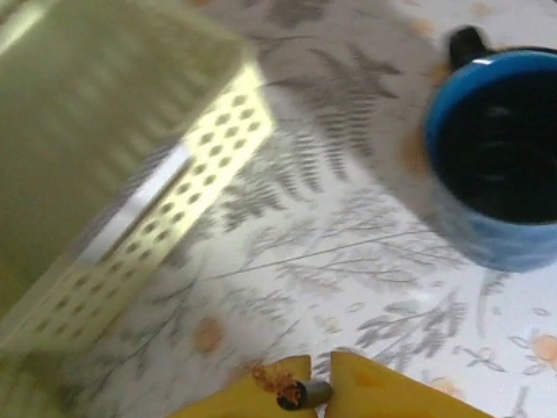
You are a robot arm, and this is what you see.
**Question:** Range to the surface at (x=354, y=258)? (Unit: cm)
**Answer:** 30.9 cm

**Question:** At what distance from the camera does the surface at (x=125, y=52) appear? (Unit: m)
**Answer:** 0.423 m

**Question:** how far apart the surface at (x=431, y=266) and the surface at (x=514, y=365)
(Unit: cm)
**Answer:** 6.5 cm

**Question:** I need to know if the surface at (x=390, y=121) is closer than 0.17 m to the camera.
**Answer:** no

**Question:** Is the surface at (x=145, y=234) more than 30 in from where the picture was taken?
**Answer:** no

